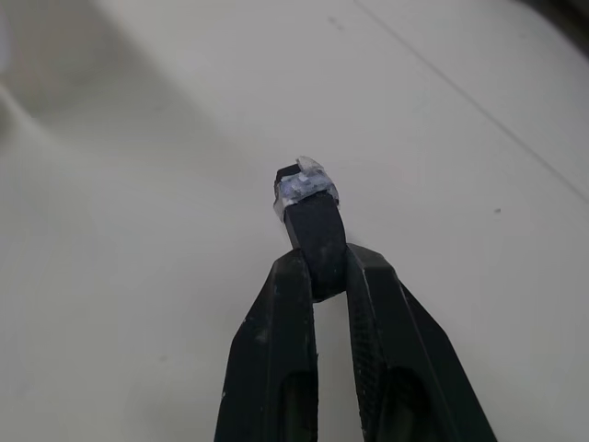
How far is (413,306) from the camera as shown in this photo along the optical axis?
7.0cm

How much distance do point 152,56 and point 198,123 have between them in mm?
43

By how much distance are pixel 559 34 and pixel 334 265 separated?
0.835 ft

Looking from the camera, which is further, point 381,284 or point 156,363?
point 156,363

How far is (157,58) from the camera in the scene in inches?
6.56

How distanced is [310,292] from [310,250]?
17 millimetres

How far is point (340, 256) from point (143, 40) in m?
0.147

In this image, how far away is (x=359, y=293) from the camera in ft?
0.256

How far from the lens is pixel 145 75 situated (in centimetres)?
16.2

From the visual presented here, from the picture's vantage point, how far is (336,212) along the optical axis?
0.097m

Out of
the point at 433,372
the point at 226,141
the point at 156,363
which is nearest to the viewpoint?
the point at 433,372

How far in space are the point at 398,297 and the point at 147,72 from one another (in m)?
0.150

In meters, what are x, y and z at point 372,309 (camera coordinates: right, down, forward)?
(0.016, 0.017, 0.069)

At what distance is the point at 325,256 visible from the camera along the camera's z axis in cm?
9.0

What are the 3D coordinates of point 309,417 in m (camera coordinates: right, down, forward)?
(0.004, 0.034, 0.063)

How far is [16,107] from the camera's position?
14.2 centimetres

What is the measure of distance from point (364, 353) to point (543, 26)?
274mm

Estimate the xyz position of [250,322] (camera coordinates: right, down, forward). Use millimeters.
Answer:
(-7, 19, 70)

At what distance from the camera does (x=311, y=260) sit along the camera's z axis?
0.090m

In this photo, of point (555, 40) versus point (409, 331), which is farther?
point (555, 40)

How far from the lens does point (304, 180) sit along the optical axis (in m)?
0.099

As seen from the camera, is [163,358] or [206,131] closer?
[163,358]

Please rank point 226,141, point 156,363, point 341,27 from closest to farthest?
point 156,363 < point 226,141 < point 341,27
